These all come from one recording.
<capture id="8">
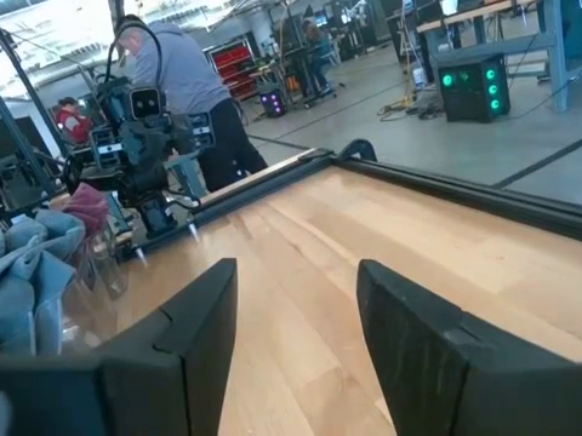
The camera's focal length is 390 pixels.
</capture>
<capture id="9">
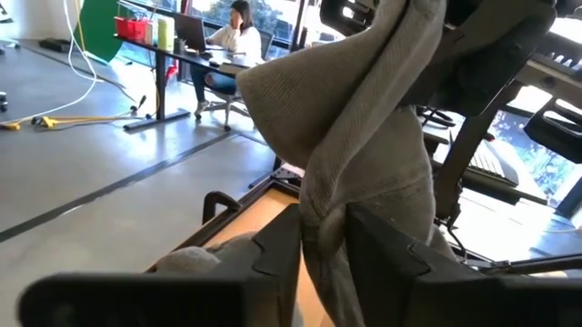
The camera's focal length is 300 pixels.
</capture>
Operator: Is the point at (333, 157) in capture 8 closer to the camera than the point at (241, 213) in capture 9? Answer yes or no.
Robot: no
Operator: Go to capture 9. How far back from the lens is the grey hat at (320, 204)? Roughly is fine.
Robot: ~0.1 metres
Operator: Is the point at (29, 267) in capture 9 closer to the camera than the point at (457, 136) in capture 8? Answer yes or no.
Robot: yes
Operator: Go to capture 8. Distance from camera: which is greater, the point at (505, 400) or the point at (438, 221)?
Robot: the point at (438, 221)
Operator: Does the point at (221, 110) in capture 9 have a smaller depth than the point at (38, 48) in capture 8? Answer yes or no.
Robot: yes
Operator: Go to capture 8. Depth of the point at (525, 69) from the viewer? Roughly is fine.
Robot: ~3.4 metres
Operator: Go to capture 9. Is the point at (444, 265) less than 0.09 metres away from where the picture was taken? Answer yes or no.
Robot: yes
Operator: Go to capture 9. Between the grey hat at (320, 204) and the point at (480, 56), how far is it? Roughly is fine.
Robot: ~0.1 metres
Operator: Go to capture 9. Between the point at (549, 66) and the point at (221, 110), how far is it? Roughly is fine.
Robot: ~3.7 metres
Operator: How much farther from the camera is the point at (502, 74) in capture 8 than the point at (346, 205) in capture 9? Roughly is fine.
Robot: 3.2 metres
